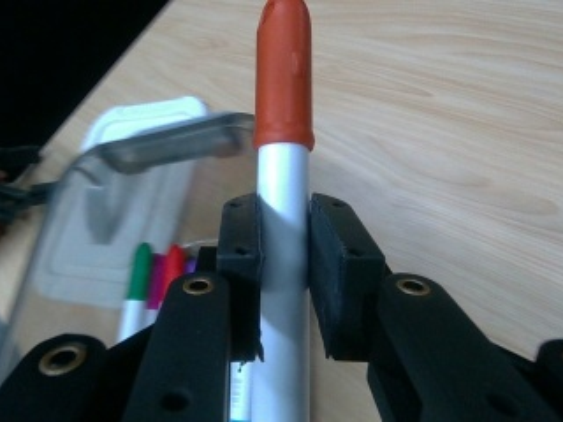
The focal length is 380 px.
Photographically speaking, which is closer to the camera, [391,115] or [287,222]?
[287,222]

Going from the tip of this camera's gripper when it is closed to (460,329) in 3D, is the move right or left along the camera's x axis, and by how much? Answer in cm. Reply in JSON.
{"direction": "right", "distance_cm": 3.0}

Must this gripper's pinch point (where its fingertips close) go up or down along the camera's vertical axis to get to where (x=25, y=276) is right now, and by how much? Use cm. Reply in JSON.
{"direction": "down", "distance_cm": 3.4}

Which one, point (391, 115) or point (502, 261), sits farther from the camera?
point (391, 115)

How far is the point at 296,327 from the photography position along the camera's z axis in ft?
0.315

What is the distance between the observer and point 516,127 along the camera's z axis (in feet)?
0.996

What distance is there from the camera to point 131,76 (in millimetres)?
501

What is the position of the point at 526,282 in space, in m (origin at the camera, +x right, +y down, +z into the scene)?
(0.154, 0.045, 0.256)

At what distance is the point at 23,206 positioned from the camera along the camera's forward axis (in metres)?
0.393

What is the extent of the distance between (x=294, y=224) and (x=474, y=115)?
0.902 ft

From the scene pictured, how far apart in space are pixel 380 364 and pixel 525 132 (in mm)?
292

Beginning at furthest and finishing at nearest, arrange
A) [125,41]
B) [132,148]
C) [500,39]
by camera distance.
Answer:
[125,41] → [500,39] → [132,148]

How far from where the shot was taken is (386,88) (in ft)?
1.172

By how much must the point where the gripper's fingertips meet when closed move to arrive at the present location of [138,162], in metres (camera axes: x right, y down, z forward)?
(-0.099, -0.040, 0.148)

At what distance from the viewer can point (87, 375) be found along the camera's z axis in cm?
5.3

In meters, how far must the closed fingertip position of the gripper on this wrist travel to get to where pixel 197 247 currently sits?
0.243

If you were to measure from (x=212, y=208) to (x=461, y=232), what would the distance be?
206mm

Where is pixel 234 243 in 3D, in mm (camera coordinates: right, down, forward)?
(-10, 7, 82)

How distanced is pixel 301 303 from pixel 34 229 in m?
0.446

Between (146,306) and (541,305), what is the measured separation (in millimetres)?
262

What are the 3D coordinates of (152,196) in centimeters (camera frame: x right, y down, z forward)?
(-13.3, -1.5, 38.1)

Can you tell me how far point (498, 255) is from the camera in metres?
0.267

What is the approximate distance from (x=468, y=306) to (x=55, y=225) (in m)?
0.276

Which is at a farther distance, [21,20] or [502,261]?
[21,20]

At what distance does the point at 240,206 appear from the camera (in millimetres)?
101

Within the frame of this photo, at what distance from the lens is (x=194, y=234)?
1.147ft

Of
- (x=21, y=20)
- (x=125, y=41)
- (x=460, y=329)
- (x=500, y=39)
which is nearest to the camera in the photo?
(x=460, y=329)
